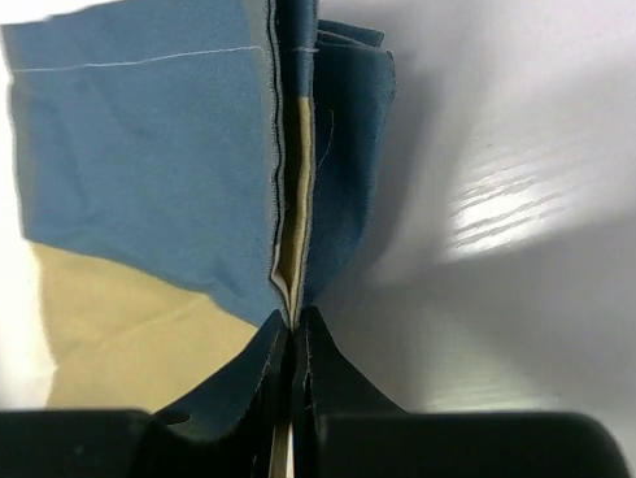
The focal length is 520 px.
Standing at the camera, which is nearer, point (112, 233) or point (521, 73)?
point (521, 73)

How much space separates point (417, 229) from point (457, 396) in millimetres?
51

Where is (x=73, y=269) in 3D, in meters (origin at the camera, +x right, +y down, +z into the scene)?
(-0.121, 0.015, 0.251)

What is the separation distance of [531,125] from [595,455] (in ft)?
0.363

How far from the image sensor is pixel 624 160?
0.383ft

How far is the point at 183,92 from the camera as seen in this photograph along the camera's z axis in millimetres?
185

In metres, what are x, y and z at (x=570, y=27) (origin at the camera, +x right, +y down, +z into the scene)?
(0.059, -0.049, 0.120)

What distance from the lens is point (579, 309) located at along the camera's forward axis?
0.417 feet

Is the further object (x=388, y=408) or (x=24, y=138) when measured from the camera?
(x=24, y=138)

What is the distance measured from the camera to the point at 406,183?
0.492 ft

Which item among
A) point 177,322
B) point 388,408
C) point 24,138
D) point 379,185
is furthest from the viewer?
point 24,138

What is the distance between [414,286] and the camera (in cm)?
15.3

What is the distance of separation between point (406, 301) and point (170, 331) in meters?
0.106

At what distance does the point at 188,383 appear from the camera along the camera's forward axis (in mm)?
205

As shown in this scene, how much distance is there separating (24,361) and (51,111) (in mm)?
182

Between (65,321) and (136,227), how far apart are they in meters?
0.085

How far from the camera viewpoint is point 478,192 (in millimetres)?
138

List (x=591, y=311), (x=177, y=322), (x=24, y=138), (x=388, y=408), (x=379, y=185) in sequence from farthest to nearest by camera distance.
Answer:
1. (x=24, y=138)
2. (x=177, y=322)
3. (x=379, y=185)
4. (x=591, y=311)
5. (x=388, y=408)

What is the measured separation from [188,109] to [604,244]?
0.457ft

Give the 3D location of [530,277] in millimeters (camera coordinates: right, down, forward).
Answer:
(55, 10, 133)

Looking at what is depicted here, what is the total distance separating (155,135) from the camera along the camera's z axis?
0.200m

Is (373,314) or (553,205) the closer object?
(553,205)

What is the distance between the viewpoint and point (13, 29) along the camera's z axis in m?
0.254
